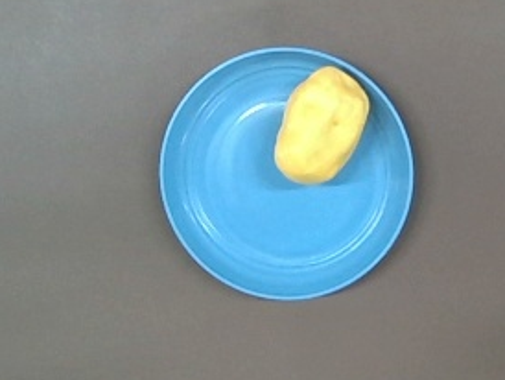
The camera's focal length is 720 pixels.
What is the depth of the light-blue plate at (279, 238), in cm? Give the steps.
Actual span: about 20.0 cm
Edges: (161, 174), (413, 174)
Apparent span = 413 - 161 = 252 px
Distance from the camera = focal length * actual span / apparent span = 720 * 20.0 / 252 = 57.1 cm
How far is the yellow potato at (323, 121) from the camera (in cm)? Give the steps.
Actual span: about 8.8 cm
Edges: (301, 181), (342, 71)
Apparent span = sqrt((342 - 301)^2 + (181 - 71)^2) = 117 px
Distance from the camera = focal length * actual span / apparent span = 720 * 8.8 / 117 = 54.2 cm
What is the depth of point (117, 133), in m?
0.584
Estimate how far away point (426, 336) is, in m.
0.595
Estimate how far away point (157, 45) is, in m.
0.574
